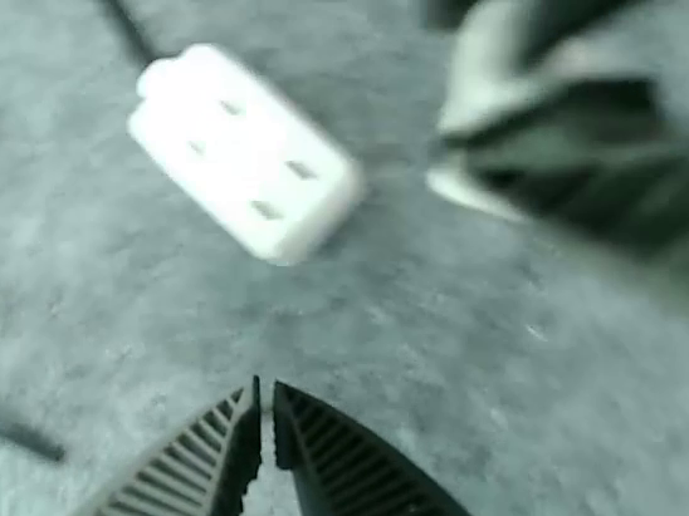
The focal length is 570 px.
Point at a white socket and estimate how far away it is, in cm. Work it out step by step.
Pixel: (245, 151)
Edges: (148, 65), (331, 232)
Span in pixels = sqrt((331 - 148)^2 + (232 - 65)^2) = 248 px
True span: about 5.1 cm
Distance = focal length * true span / span in pixels = 570 * 5.1 / 248 = 11.7 cm
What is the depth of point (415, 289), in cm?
12.5
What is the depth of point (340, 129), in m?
0.121
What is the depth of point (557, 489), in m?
0.130
